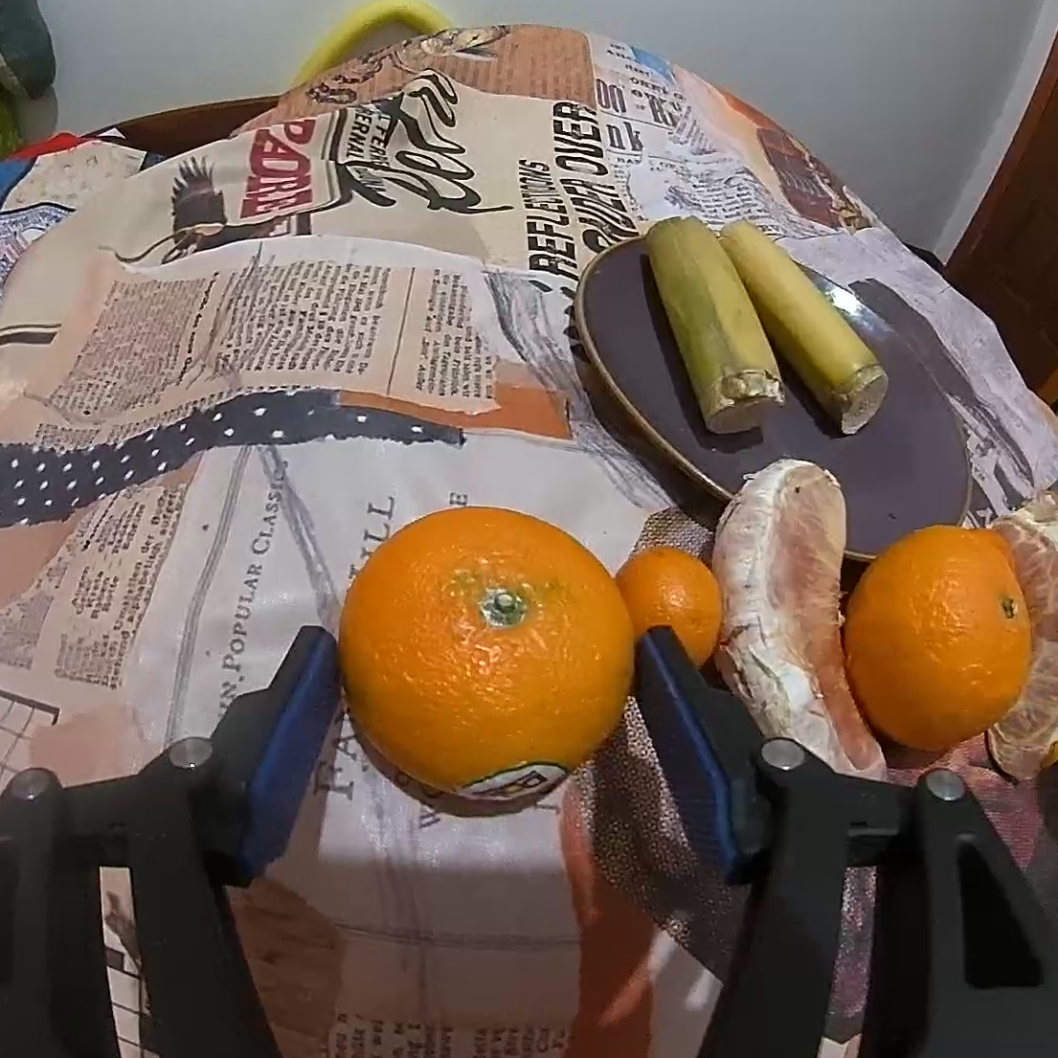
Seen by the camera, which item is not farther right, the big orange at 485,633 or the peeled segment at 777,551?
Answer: The big orange
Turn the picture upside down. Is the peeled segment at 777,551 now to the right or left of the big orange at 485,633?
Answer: Left
